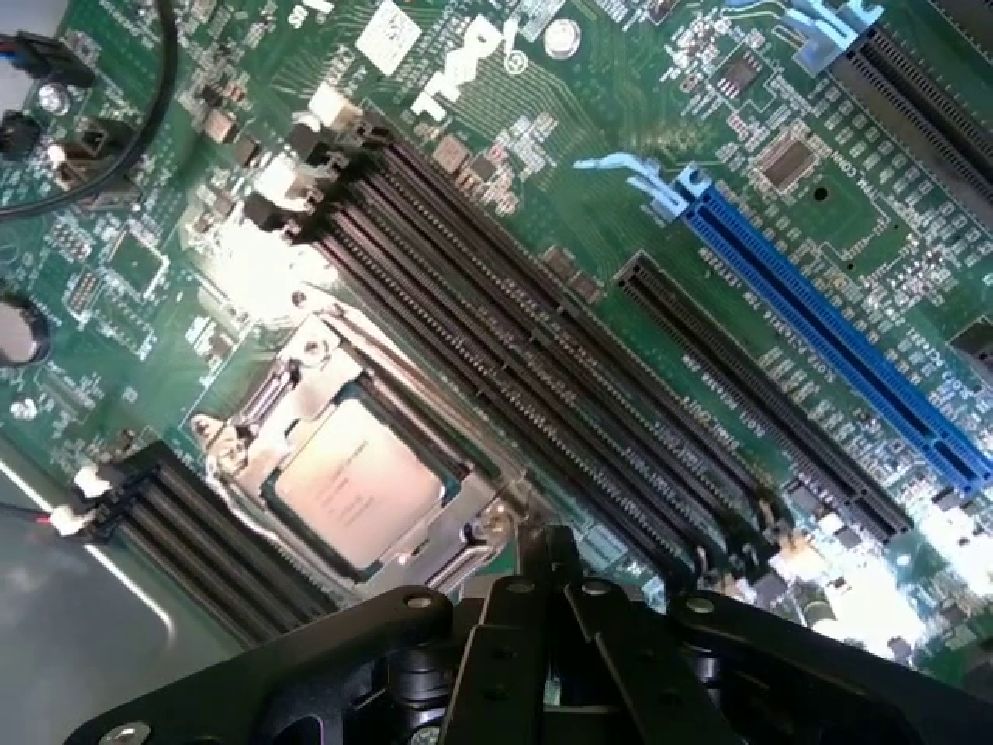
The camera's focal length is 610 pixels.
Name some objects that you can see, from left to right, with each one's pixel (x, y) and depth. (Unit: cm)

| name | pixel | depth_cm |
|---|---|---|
| green computer motherboard | [160, 312] | 18.3 |
| black RAM slot | [171, 517] | 19.9 |
| black PCIe slot | [422, 241] | 15.4 |
| black PCIe slot | [425, 287] | 16.0 |
| black PCIe slot | [486, 246] | 15.1 |
| black PCIe slot | [505, 404] | 16.1 |
| blue PCIe slot | [694, 199] | 12.6 |
| black PCIe slot | [849, 489] | 14.2 |
| black PCIe slot | [908, 101] | 11.8 |

